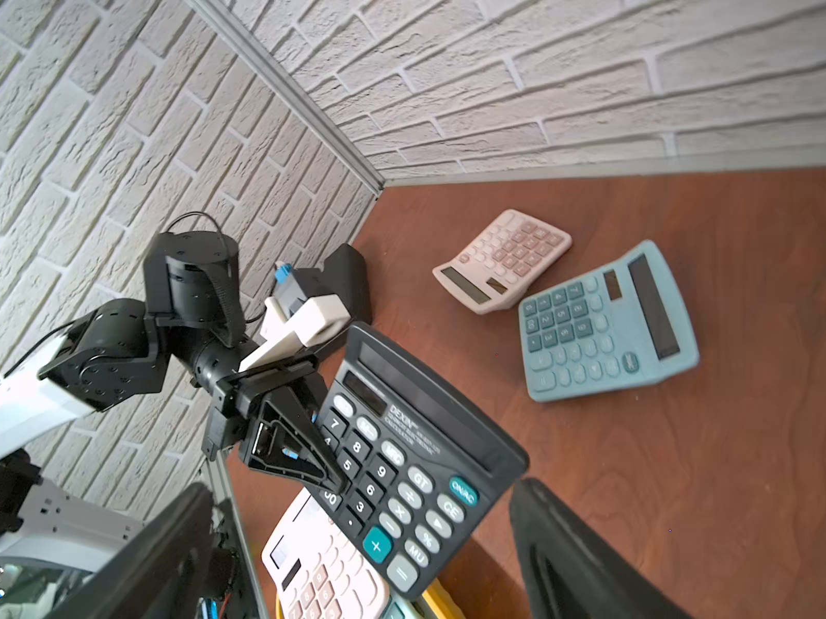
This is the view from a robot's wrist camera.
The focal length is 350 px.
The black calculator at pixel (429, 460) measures 12.7 cm across.
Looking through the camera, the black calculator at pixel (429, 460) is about 22.0 cm away.
